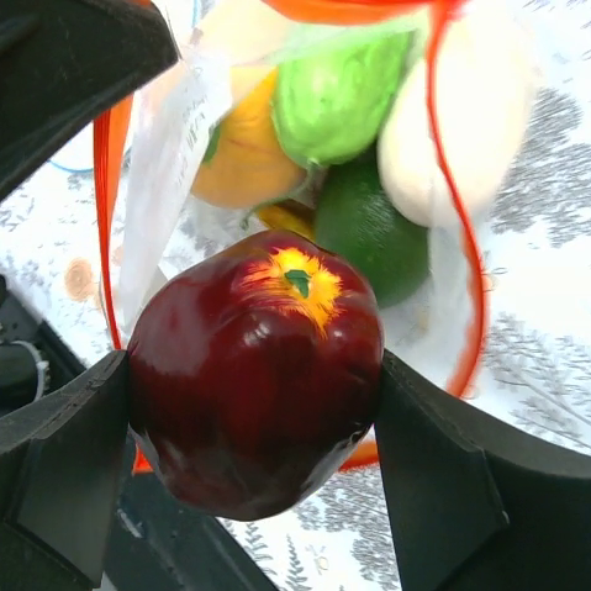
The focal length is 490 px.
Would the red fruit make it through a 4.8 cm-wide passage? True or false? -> False.
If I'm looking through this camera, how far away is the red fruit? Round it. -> About 10 cm.
